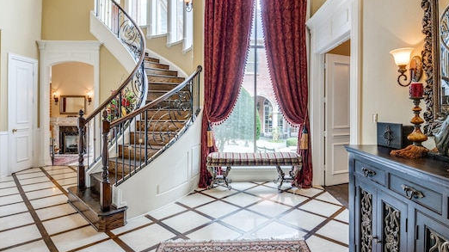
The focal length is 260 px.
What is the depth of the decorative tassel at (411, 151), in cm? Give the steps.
Opposite edges: (390, 151), (428, 151)
Real size ≈ 26.2 cm
Apparent size = 428 − 390 = 38 px
Depth = focal length × real size / apparent size = 260 × 26.2 / 38 = 179.3 cm
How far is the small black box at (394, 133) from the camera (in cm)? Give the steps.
Opposite edges: (376, 130), (413, 130)
Real size ≈ 29.7 cm
Apparent size = 413 − 376 = 37 px
Depth = focal length × real size / apparent size = 260 × 29.7 / 37 = 208.7 cm
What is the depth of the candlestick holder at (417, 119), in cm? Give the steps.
Opposite edges: (412, 99), (419, 145)
Real size ≈ 34.0 cm
Apparent size = √((419 − 412)² + (145 − 99)²) = 47 px
Depth = focal length × real size / apparent size = 260 × 34.0 / 47 = 188.1 cm
